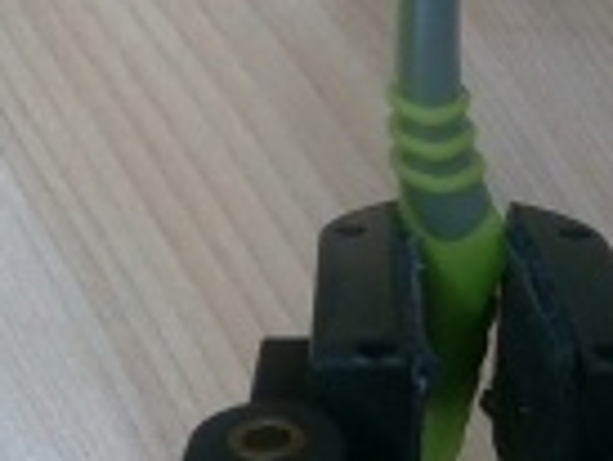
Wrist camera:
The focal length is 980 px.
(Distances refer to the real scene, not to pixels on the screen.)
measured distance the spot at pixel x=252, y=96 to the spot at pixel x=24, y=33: 4.9 cm.
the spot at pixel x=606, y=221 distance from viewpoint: 20.6 cm.
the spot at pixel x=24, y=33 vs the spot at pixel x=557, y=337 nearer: The spot at pixel x=557, y=337.
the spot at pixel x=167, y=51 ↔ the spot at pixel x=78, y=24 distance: 2.0 cm.
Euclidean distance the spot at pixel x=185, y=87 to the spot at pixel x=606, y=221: 9.4 cm.
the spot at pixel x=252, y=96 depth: 20.7 cm.
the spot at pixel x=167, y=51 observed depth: 20.8 cm.
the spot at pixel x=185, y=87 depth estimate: 20.7 cm.
